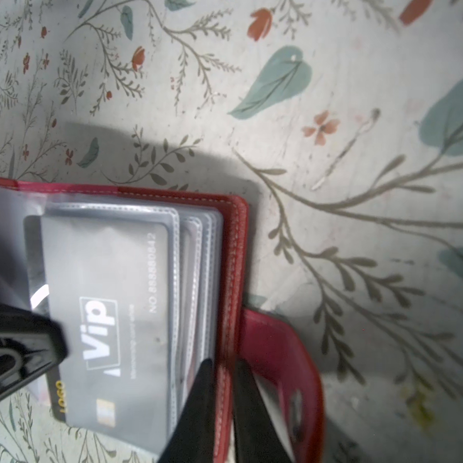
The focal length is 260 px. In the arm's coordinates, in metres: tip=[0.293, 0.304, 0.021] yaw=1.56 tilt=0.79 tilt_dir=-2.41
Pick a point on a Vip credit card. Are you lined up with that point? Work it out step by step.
Vip credit card: at (108, 320)
Where the gripper would land if lowered vertically: (228, 375)
Gap right in the picture ≈ -0.033 m
Gap up in the picture ≈ 0.019 m
Picture right, in the arm's axes = (cos(yaw), sin(yaw)) = (cos(1.56), sin(1.56)) = (0.011, 1.000)
Picture up, in the arm's axes = (-sin(yaw), cos(yaw)) = (-1.000, 0.011)
Move = gap right × picture right + gap up × picture up = -0.033 × (0.011, 1.000) + 0.019 × (-1.000, 0.011) = (-0.019, -0.033) m
New position = tip + move = (0.293, 0.304) + (-0.019, -0.033) = (0.274, 0.271) m
Length of the move = √((-0.019)² + (-0.033)²) = 0.038 m
Lined up (within 0.02 m)? 0.038 ≥ 0.02, so no
